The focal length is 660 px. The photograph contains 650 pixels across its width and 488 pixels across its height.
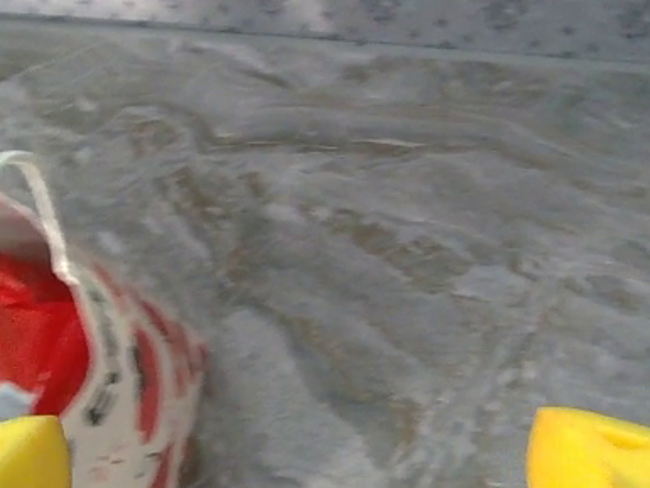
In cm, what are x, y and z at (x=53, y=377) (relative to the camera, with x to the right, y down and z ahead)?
(-11.4, 5.6, 27.3)

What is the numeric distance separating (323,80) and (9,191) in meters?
0.322

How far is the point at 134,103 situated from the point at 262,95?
13.4 cm

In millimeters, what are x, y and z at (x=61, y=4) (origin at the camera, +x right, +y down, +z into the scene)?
(-310, -282, 740)

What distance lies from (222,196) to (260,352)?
0.499 feet

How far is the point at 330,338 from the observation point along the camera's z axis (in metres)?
0.499

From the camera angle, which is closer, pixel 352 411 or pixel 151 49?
pixel 352 411

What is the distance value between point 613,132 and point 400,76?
0.194 m

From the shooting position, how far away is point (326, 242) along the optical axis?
21.31 inches

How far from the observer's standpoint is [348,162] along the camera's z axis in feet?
1.903

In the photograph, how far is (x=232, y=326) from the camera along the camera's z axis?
1.686ft

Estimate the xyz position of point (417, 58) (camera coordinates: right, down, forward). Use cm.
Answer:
(9.0, -18.1, 63.4)

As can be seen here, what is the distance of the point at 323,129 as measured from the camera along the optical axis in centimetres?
60.3

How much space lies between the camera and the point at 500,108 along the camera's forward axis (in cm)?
58.9

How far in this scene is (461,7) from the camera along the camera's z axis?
2.003ft

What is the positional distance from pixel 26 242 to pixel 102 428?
97mm

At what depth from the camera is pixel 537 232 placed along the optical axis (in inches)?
20.53

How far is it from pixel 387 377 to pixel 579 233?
0.187m

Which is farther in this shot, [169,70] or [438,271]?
[169,70]

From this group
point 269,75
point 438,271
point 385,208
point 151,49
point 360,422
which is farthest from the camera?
point 151,49

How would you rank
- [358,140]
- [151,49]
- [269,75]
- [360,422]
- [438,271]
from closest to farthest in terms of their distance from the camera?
[360,422], [438,271], [358,140], [269,75], [151,49]

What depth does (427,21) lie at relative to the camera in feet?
2.078
